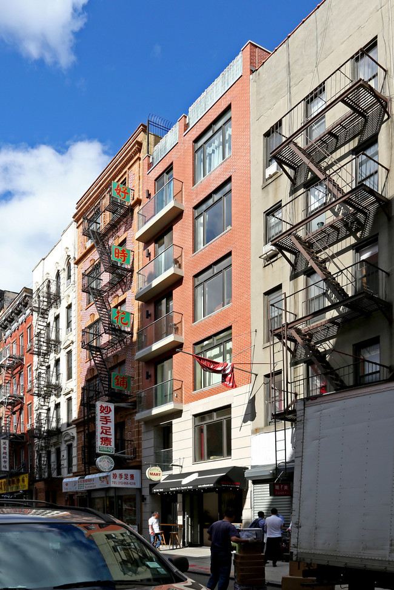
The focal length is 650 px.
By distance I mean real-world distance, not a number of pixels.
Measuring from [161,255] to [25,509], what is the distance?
2631 centimetres

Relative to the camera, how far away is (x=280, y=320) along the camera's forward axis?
2331cm

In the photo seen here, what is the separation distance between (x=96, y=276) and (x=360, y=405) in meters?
32.4

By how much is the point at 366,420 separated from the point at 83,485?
2825 cm

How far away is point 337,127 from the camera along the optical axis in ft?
68.7

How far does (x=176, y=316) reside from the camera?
1199 inches

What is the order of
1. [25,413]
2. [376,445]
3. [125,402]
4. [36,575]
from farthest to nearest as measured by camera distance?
[25,413] > [125,402] > [376,445] > [36,575]

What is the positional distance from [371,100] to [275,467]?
39.7ft

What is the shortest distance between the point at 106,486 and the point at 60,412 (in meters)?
15.2

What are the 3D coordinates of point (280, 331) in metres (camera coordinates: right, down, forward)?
(2.83, 1.25, 21.78)

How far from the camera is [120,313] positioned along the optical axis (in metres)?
34.9

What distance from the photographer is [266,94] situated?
26.1 metres

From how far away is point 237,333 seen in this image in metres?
25.5

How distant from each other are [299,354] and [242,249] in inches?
240

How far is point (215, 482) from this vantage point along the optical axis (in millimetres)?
23469

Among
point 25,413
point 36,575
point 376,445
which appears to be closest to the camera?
point 36,575

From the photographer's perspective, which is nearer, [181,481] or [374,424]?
[374,424]

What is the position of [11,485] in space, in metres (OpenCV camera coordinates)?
(-14.77, 15.23, 51.53)

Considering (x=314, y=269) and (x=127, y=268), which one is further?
(x=127, y=268)

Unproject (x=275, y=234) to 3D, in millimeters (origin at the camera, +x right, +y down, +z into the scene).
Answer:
(2969, -2292, 24438)

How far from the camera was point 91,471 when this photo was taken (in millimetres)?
38344

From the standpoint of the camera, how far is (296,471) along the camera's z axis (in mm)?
10078

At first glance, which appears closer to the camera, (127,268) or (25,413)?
(127,268)
